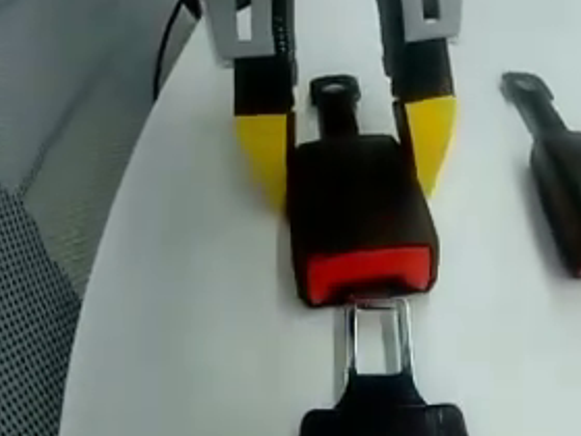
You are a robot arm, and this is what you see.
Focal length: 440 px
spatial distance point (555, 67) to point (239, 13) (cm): 24.5
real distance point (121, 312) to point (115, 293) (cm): 1.2
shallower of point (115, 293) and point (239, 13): point (239, 13)
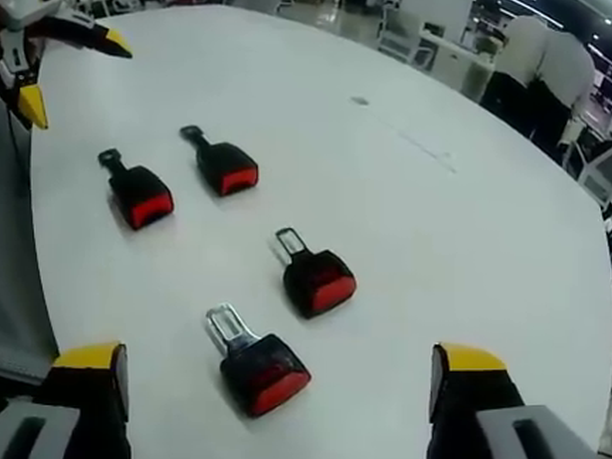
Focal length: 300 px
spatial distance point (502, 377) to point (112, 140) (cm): 48.3
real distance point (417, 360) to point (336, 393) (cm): 8.3
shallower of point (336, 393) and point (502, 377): point (502, 377)
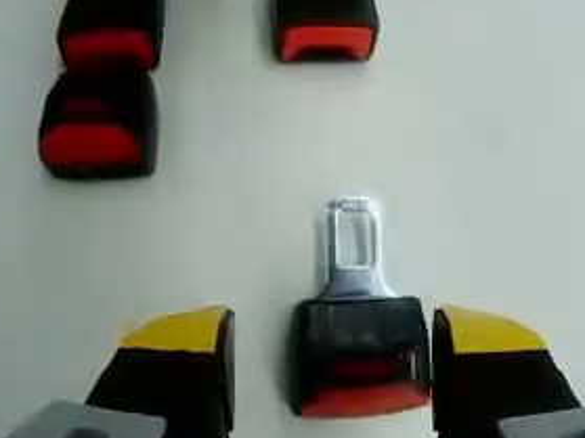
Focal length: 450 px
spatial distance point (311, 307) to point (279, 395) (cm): 4.0
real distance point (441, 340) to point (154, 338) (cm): 6.4
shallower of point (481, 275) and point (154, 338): point (154, 338)
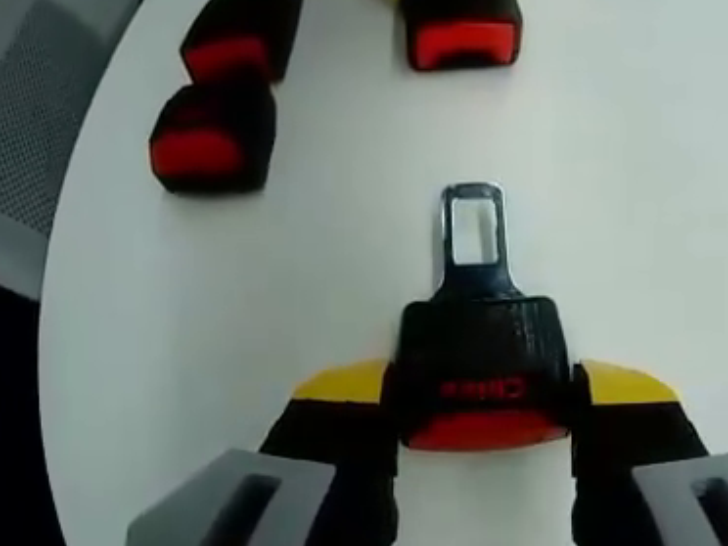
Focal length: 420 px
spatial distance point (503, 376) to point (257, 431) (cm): 8.8
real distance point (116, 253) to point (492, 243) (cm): 16.7
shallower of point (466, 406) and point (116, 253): point (466, 406)
